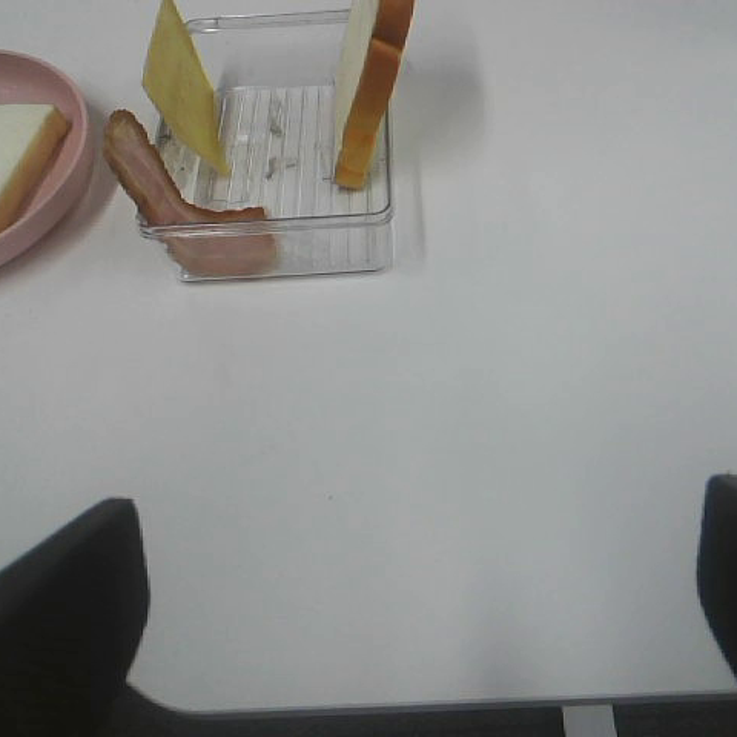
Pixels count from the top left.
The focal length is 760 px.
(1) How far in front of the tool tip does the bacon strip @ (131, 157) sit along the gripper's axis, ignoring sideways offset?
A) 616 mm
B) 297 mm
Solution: B
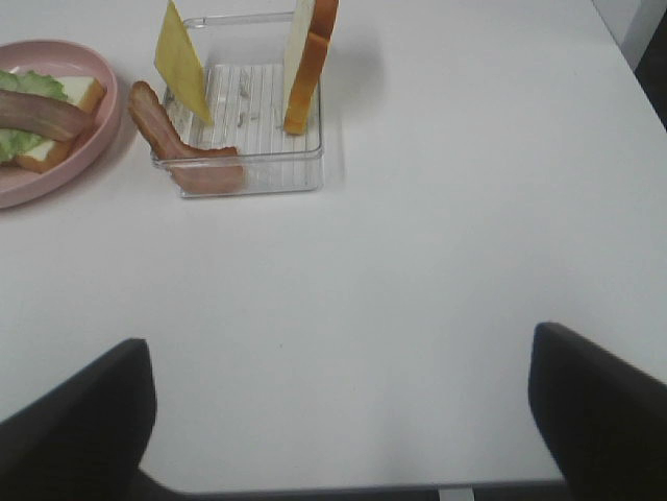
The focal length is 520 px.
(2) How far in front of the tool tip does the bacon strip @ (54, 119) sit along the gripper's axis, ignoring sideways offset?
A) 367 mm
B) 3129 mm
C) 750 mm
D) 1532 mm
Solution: A
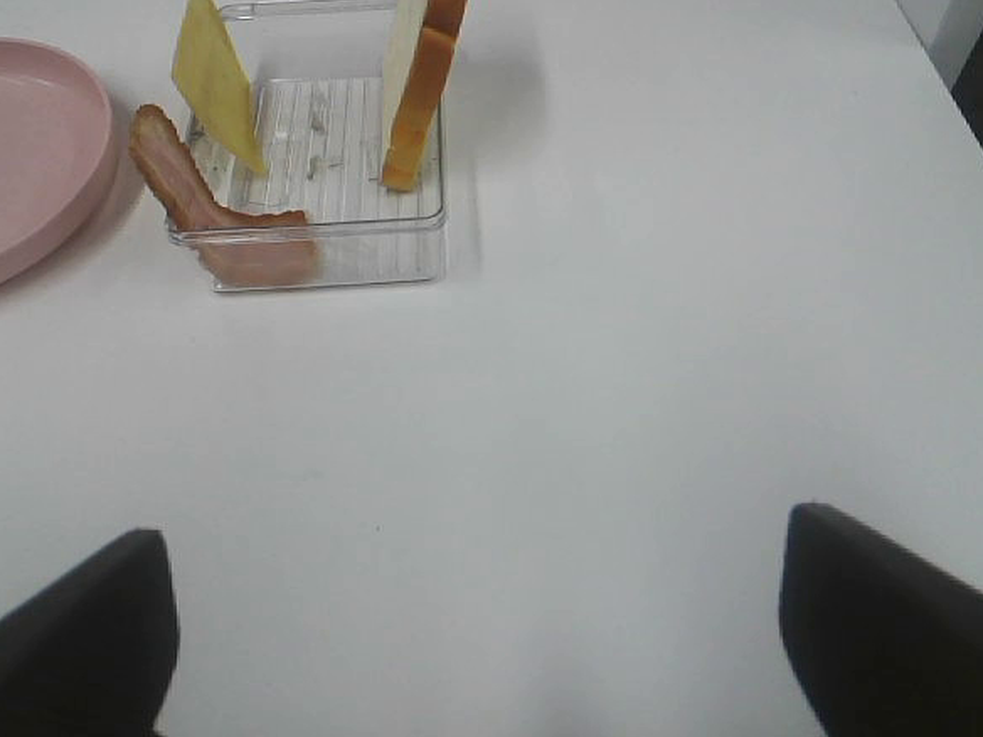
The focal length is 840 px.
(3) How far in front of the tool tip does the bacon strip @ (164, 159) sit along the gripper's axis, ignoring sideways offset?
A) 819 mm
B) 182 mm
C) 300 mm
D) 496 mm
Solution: C
